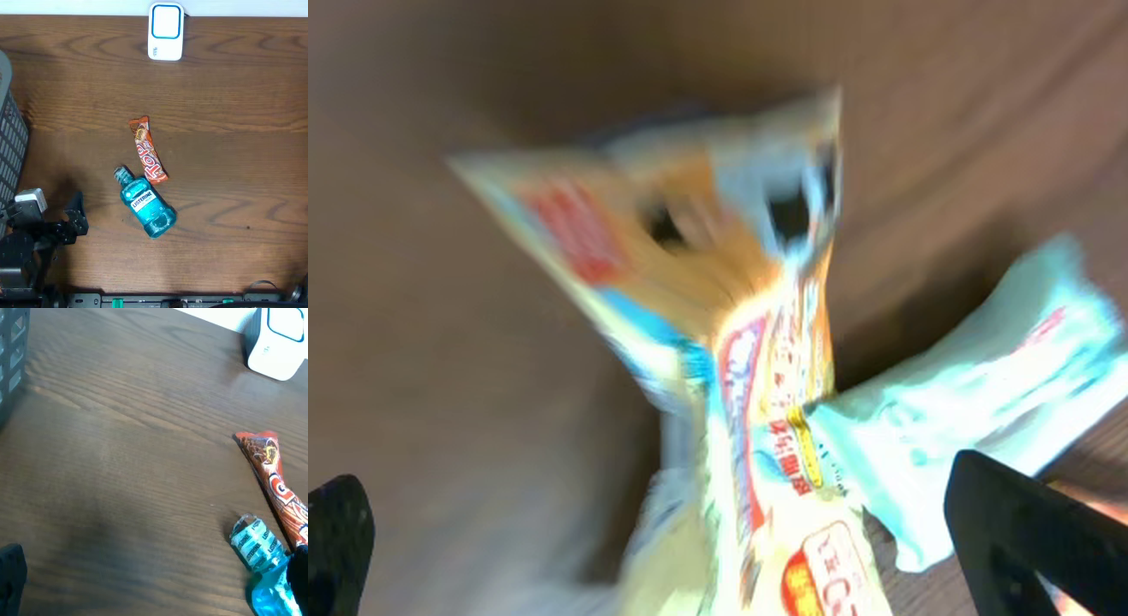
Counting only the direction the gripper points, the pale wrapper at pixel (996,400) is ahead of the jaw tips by 9 cm.
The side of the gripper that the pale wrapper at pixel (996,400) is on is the right.
